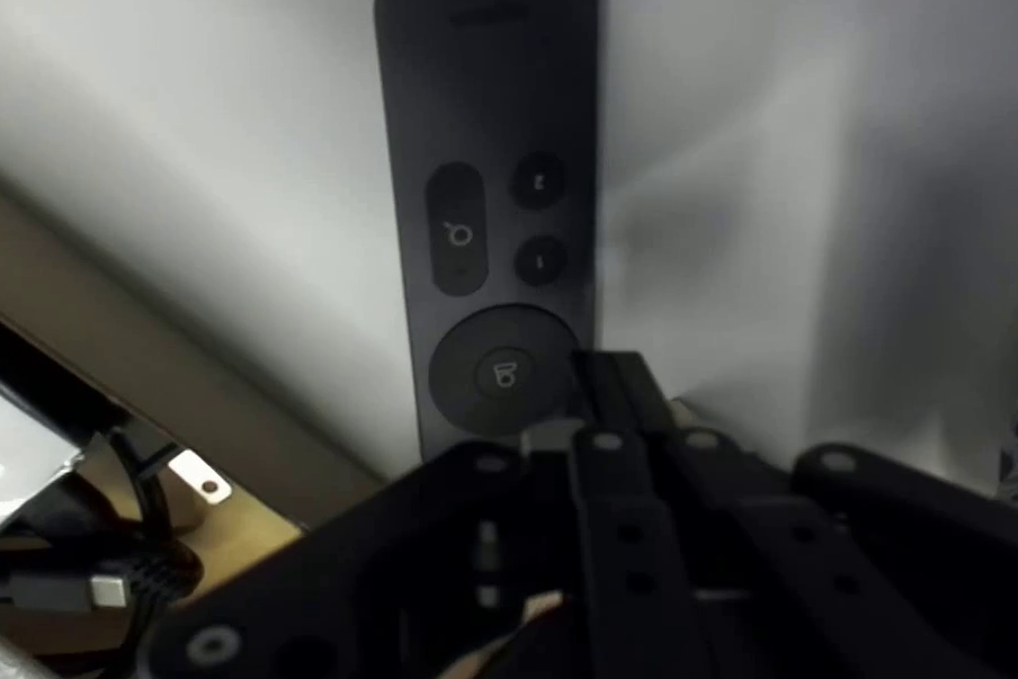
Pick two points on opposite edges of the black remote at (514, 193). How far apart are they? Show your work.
Real span ~ 4.6 cm
Opposite edges: (396, 206), (596, 185)
Apparent span = sqrt((596 - 396)**2 + (206 - 185)**2) = 201 px
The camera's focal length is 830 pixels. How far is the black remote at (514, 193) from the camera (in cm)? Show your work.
Depth = focal length * real span / apparent span = 830 * 4.6 / 201 = 19.0 cm
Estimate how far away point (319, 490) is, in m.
0.192
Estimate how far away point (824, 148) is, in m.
0.198
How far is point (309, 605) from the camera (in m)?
0.092
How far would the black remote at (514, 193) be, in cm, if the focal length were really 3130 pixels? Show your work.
Depth = focal length * real span / apparent span = 3130 * 4.6 / 201 = 71.6 cm
